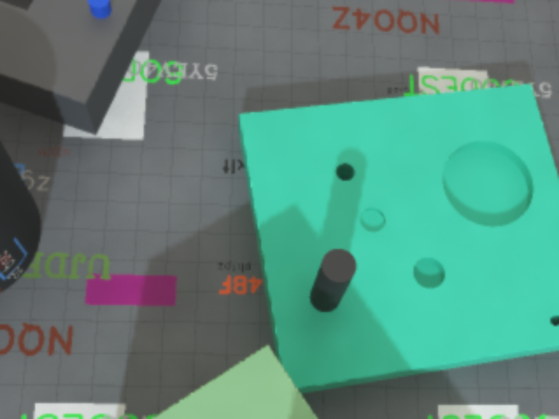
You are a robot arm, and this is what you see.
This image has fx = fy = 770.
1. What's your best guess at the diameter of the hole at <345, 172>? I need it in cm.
Around 1 centimeter
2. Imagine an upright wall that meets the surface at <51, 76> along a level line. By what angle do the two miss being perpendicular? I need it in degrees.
Around 0°
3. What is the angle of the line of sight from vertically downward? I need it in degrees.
Around 23°
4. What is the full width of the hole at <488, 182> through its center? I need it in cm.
Around 5 centimeters
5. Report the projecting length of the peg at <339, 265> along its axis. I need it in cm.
Around 5 centimeters
